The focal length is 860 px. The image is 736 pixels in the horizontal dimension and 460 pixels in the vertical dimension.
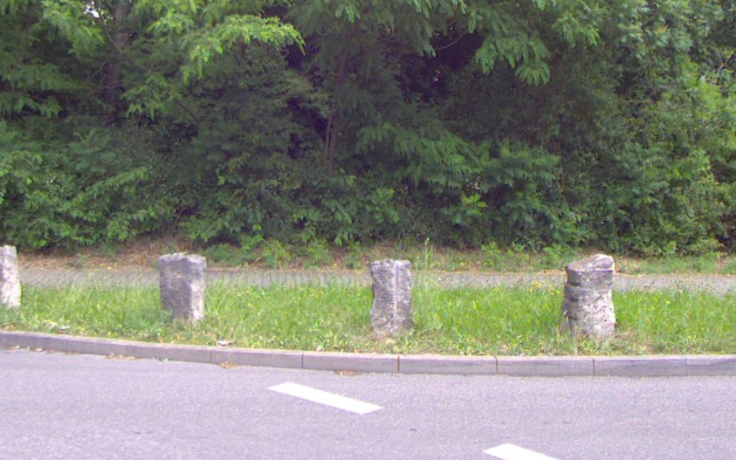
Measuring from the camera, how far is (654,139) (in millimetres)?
14020

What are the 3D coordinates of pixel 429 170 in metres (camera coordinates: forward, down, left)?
(12.65, -0.84, -0.87)

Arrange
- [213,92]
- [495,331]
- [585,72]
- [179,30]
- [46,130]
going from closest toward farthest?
[495,331]
[179,30]
[46,130]
[585,72]
[213,92]

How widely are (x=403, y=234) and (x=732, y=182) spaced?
16.5 ft

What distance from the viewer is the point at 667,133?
1476cm

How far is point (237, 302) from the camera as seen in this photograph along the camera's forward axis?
26.6 feet

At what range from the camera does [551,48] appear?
12.8m

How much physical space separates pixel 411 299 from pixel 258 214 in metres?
5.75

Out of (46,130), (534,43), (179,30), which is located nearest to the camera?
(179,30)

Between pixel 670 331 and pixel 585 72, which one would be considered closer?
pixel 670 331

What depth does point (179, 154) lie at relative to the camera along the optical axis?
13.7m

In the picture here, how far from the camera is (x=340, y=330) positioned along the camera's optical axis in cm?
744

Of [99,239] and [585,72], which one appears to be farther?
[585,72]

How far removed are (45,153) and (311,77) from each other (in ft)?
19.6

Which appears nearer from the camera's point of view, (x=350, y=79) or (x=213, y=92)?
(x=350, y=79)

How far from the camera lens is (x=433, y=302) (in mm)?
8169

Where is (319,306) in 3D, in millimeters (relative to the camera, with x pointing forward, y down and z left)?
(7880, 671, 464)

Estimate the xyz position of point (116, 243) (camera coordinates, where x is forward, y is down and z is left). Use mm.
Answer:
(12369, 189, 3709)

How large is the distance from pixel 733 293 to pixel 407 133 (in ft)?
17.7

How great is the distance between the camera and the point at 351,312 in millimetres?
8195

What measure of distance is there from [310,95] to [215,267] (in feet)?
19.1

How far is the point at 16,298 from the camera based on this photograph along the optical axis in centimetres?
822

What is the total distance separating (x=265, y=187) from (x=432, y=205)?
2601 mm
